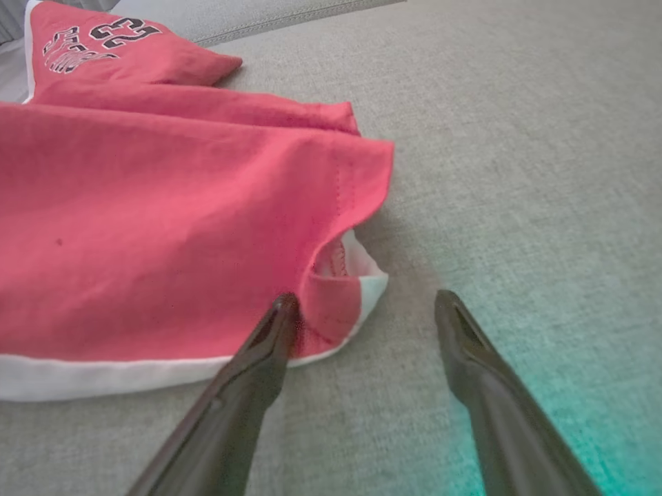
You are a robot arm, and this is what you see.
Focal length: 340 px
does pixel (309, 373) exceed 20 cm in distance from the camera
No.

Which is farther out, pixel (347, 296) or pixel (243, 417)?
pixel (347, 296)

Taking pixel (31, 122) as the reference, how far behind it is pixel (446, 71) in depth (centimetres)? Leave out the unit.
7.3

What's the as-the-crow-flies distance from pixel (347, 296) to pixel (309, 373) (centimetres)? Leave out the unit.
2.4

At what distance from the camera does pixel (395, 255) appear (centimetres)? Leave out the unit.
11.2

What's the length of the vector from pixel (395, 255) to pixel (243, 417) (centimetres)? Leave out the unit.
6.7

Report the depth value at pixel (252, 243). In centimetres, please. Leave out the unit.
10.1

